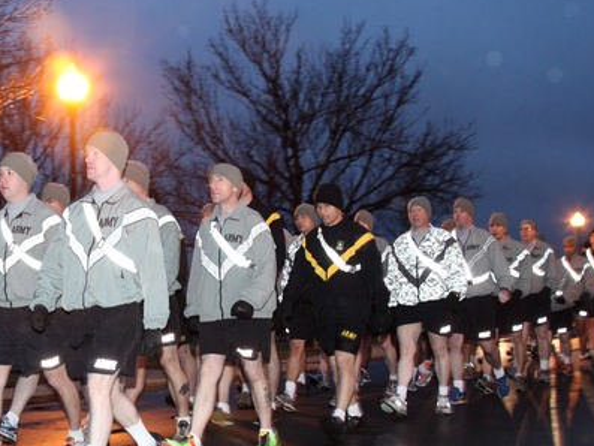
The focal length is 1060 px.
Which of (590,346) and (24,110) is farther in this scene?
(24,110)

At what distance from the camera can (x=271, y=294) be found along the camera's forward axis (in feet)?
24.9

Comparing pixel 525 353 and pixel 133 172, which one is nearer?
pixel 133 172

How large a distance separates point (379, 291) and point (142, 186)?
2.17 metres

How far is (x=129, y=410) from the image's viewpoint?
6591 mm

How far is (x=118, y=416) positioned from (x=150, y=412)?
16.1ft

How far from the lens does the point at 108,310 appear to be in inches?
240

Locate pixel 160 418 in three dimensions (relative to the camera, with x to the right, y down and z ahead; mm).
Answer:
(-1377, 1979, 10636)

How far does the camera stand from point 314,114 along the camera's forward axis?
26.1 meters

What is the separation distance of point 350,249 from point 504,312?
5000 mm

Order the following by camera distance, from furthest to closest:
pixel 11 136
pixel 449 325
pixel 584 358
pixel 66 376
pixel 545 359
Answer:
1. pixel 11 136
2. pixel 584 358
3. pixel 545 359
4. pixel 449 325
5. pixel 66 376

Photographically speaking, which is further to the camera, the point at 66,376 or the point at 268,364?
the point at 268,364

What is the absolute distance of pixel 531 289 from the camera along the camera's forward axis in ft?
45.8

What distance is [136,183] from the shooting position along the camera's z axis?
27.0ft

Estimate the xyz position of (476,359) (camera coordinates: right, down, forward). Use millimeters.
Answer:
(2349, 1829, 14625)

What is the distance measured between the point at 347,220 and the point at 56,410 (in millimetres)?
4726

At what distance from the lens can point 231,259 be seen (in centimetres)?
755

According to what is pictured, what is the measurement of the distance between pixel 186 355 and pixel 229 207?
12.7 feet

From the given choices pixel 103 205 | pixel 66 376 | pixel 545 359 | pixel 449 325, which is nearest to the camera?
pixel 103 205

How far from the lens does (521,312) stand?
13.7 m

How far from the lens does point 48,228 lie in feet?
23.1

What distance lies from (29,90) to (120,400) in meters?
9.45

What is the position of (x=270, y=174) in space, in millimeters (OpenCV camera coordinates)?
(-670, -1157, 25504)
